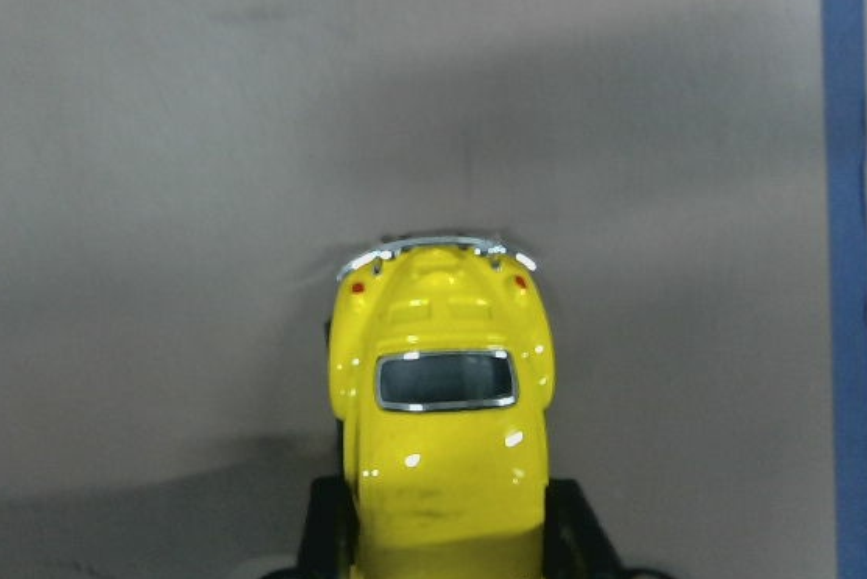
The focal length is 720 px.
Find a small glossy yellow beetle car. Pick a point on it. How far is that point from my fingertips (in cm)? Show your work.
Where the fingertips would meet: at (443, 523), depth ≈ 16.0 cm
Small glossy yellow beetle car: at (440, 345), depth ≈ 14.1 cm
Ahead = object depth − fingertip depth = 14.1 − 16.0 = -1.9 cm
Right of the fingertips ≈ -0.2 cm
Down from the fingertips ≈ -4.1 cm
Total distance = √(ahead² + right² + down²) = √((-1.9)² + (-0.2)² + (-4.1)²) = 4.5 cm
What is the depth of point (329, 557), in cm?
11.9
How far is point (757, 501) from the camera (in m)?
0.183
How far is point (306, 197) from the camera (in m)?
0.157
